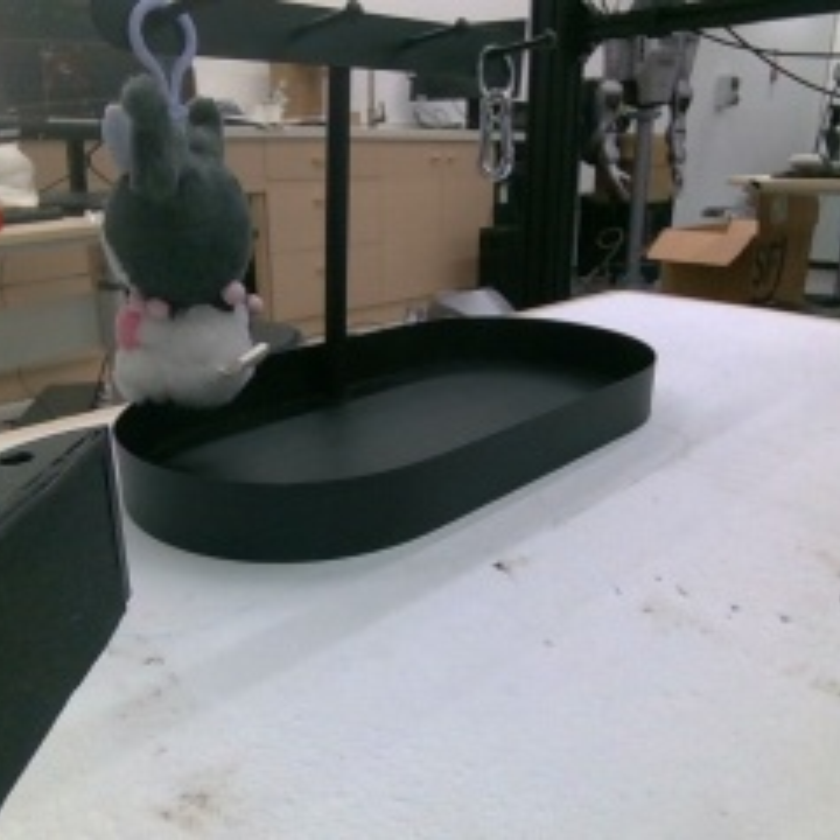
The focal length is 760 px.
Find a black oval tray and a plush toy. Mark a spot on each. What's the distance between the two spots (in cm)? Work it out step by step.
Black oval tray: at (386, 428), depth ≈ 38.5 cm
Plush toy: at (176, 236), depth ≈ 29.3 cm
Gap in the image plane ≈ 10.9 cm
Depth gap = 38.5 - 29.3 = 9.2 cm
Distance = √(gap in the image plane² + depth gap²) = √(10.9² + 9.2²) = 14.3 cm
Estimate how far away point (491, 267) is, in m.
3.41
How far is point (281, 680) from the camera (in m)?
0.20
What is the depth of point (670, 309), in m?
0.67
